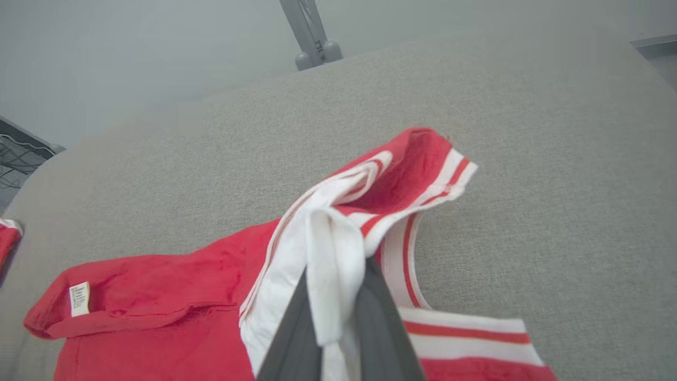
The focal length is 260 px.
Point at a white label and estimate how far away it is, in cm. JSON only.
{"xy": [78, 291], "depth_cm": 24.1}
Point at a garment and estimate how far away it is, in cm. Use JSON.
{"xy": [158, 332], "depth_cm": 21.9}
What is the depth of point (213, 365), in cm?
19.2
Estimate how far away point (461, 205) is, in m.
0.21
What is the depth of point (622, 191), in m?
0.18
